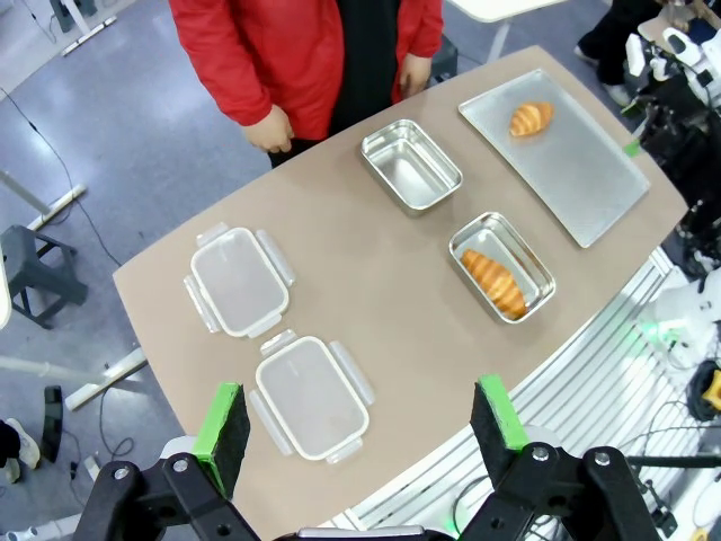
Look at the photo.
<question>How much more distant from the viewpoint is the spot at (335,184) than the spot at (346,499)? (Unit: m)</question>
<answer>0.176 m</answer>
<question>How much more distant from the viewpoint is the spot at (101,132) than the spot at (655,494)? (Unit: m)</question>
<answer>1.240 m</answer>
<question>How far apart, point to point, are the spot at (409,306) and the spot at (452,426)? (Unit: m)</question>
<answer>0.218 m</answer>
<question>Camera-to-spot at (409,306) range? (Unit: m)</question>
<answer>0.699 m</answer>
